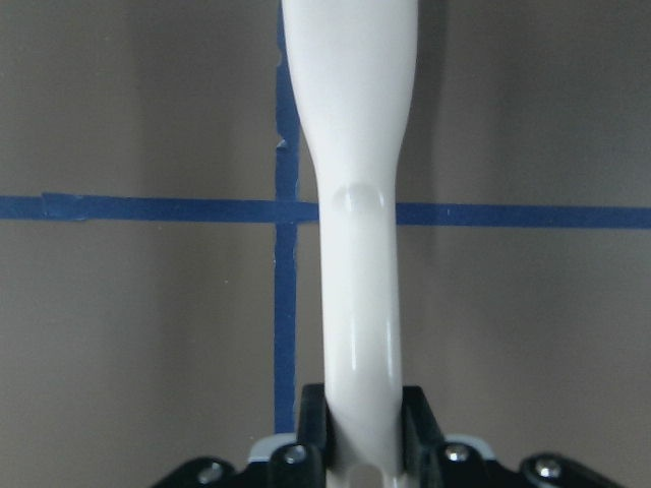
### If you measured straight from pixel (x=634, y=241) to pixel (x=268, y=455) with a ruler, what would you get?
19.0 cm.

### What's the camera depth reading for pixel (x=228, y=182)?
19.8 cm.

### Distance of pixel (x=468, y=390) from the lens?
22.9 cm.

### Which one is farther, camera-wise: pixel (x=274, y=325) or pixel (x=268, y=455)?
Pixel (x=274, y=325).

